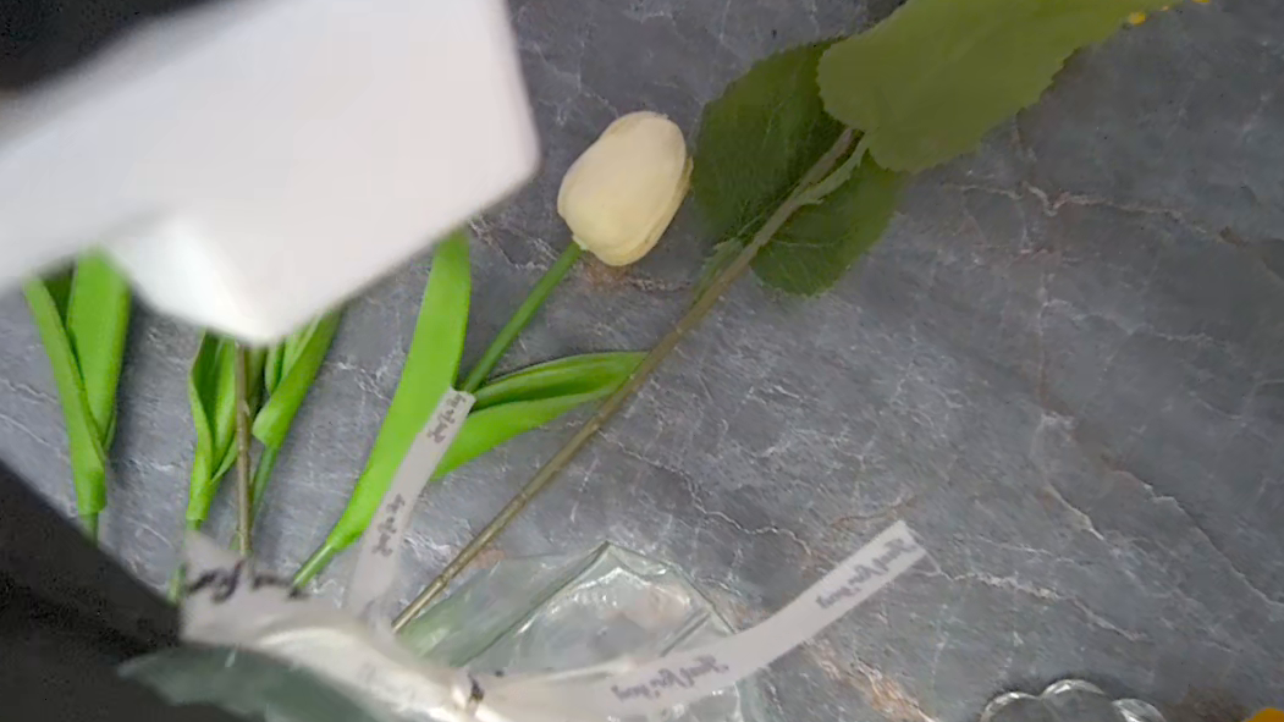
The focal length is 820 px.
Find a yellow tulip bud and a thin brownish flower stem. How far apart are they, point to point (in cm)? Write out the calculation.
Yellow tulip bud: at (618, 194), depth: about 25.2 cm
Thin brownish flower stem: at (830, 169), depth: about 26.1 cm
Gap across the image: about 6.8 cm
Depth gap = 26.1 - 25.2 = 0.9 cm
Straight-line distance = sqrt(gap across the image^2 + depth gap^2) = sqrt(6.8^2 + 0.9^2) = 6.9 cm
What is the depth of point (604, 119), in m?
0.284
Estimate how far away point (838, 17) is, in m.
0.279
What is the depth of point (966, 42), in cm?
21.7
